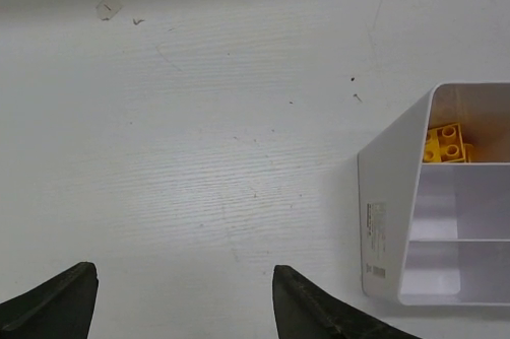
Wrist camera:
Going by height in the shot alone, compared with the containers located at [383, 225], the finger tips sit lower.
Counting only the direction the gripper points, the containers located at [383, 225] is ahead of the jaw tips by 12.6 centimeters.
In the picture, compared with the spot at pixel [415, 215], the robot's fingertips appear lower.
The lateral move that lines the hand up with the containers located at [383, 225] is 15.6 centimeters right.
